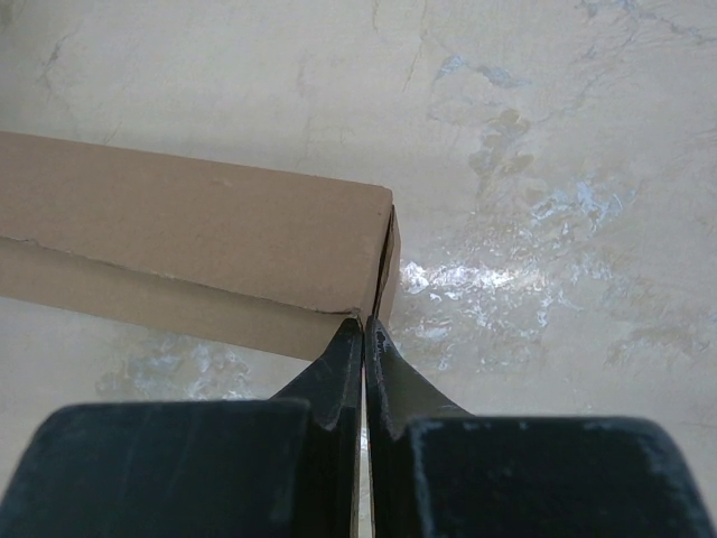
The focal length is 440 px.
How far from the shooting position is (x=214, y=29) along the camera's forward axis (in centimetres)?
37.0

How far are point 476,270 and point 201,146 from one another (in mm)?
243

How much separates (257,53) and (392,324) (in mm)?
250

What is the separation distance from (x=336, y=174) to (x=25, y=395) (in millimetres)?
308

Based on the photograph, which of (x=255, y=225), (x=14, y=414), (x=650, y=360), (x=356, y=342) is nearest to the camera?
(x=356, y=342)

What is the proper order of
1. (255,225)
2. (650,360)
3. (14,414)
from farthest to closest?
(14,414)
(650,360)
(255,225)

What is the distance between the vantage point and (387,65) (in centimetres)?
35.4

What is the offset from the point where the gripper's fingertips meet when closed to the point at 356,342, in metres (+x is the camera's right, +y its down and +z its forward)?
(-0.001, 0.000, -0.029)

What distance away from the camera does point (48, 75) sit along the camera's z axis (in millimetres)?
378

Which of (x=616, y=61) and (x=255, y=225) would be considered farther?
(x=616, y=61)

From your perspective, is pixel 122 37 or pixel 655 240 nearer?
pixel 655 240

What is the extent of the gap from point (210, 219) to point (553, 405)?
0.911 feet

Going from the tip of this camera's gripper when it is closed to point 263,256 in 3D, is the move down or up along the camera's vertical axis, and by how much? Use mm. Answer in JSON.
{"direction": "up", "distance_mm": 24}

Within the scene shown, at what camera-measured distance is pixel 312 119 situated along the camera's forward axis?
35.5 cm

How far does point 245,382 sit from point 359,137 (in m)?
0.21

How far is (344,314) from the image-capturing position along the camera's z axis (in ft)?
0.45

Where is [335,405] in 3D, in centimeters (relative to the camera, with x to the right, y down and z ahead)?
(-0.6, 2.3, 7.7)

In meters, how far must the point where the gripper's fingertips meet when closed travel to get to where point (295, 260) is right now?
0.03

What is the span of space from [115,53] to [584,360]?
1.496ft

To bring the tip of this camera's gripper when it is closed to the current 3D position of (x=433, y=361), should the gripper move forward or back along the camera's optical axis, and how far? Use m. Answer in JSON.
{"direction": "forward", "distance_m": 0.179}

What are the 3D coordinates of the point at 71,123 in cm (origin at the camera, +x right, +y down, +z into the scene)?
(-25.3, -13.0, 37.2)

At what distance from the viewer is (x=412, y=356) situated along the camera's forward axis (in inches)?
13.00

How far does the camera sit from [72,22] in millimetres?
381

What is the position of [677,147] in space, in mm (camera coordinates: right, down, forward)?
(234, -97, 329)

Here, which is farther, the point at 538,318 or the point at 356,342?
the point at 538,318

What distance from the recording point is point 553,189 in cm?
33.3

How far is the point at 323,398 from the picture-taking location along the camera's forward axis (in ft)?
0.27
